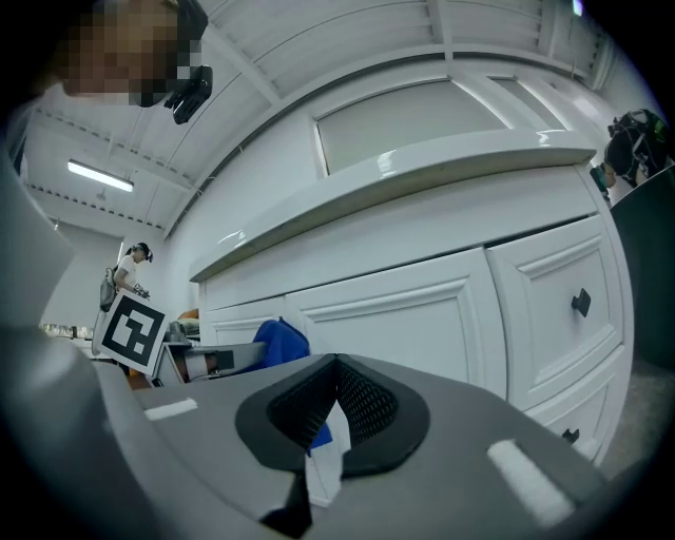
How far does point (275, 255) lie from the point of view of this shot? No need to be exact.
Maybe 11 inches.
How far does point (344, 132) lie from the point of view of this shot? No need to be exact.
Maybe 44 inches.
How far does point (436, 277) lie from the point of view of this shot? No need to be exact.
Maybe 7 inches.
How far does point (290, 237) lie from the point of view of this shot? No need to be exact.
Maybe 10 inches.
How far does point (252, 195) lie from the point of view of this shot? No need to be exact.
Maybe 46 inches.
